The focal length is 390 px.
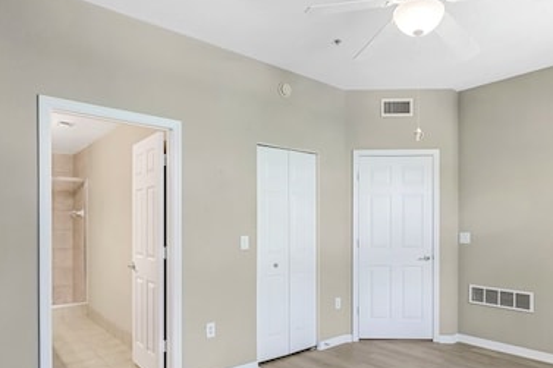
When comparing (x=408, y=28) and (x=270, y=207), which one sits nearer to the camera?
(x=408, y=28)

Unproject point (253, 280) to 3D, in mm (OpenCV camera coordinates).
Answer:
(-198, 892, 3562)

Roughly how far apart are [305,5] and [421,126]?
7.02 ft

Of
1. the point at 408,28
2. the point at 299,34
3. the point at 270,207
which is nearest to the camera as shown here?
the point at 408,28

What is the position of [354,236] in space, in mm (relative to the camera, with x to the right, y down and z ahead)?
(896, 607, 4355)

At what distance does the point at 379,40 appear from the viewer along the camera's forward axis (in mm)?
3237

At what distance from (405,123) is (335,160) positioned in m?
0.90

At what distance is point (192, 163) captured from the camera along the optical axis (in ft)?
11.0

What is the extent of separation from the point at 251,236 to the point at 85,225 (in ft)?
12.2

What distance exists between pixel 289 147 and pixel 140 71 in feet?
4.82

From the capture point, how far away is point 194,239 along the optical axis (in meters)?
3.27

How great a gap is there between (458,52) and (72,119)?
13.0 feet

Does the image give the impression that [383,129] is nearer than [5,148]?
No

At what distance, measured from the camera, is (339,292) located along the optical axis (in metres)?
4.22

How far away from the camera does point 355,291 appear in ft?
14.1

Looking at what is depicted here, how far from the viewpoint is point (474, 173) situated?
4.14 meters

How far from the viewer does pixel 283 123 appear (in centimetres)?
396

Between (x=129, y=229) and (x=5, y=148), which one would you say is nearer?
(x=5, y=148)

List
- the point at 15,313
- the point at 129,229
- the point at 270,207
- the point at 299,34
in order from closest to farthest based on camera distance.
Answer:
1. the point at 15,313
2. the point at 299,34
3. the point at 270,207
4. the point at 129,229

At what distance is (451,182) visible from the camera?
4.25m

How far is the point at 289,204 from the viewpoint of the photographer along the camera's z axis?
4.01 metres

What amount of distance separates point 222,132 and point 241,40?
75 centimetres

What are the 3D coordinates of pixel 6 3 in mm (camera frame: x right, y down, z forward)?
(-1565, -1038, 2722)
